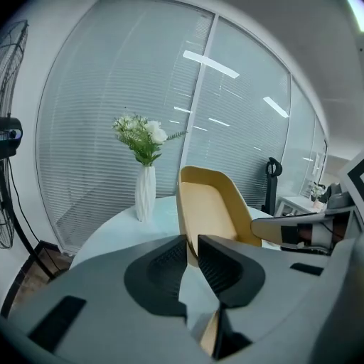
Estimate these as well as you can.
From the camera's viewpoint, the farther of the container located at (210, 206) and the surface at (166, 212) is the surface at (166, 212).
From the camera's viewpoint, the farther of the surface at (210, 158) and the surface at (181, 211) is the surface at (210, 158).
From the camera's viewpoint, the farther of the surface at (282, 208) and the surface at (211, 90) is the surface at (282, 208).
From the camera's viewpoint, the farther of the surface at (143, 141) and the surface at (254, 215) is the surface at (254, 215).
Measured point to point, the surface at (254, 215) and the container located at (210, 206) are 57.3cm apart.
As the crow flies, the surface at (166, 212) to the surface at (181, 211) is 37.8cm.
